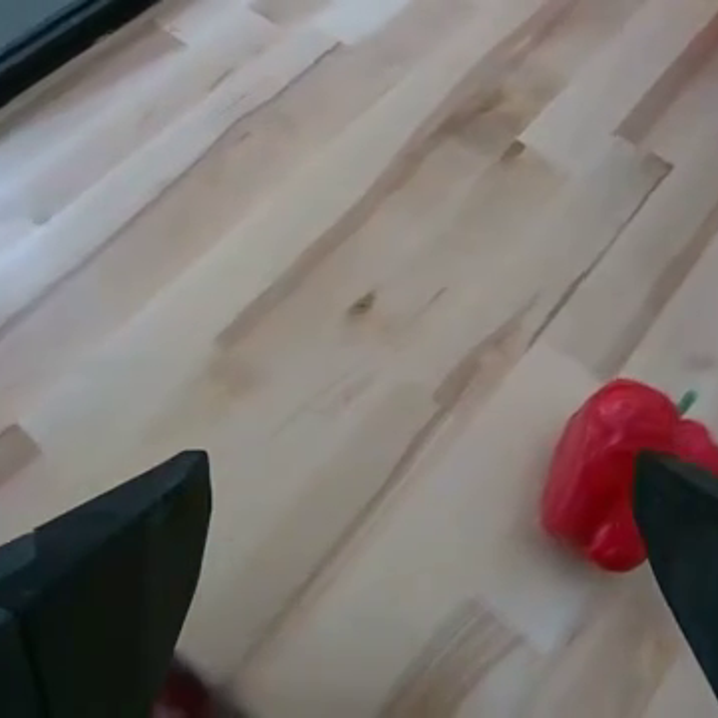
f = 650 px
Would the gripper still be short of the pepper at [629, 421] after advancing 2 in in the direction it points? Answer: Yes.
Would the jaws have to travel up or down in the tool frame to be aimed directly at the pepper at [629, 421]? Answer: Down.
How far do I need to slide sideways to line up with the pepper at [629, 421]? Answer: Right 95 mm.
